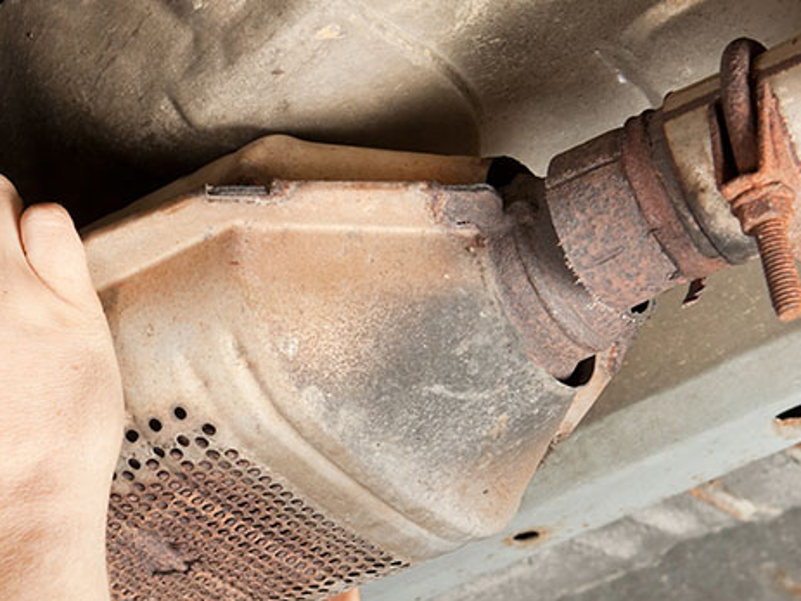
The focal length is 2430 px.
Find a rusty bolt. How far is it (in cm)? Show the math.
Position in the image: (772, 241)
Opposite edges: (755, 179), (794, 319)
Size in the image = sqrt((794 - 755)**2 + (319 - 179)**2) = 145 px
True size ~ 5.1 cm
Depth = focal length * true size / size in the image = 2430 * 5.1 / 145 = 85.5 cm
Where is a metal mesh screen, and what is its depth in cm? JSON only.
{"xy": [175, 546], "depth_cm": 101.2}
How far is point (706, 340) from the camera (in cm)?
111.4
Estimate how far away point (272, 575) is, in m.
1.03
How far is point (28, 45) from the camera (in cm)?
103.2
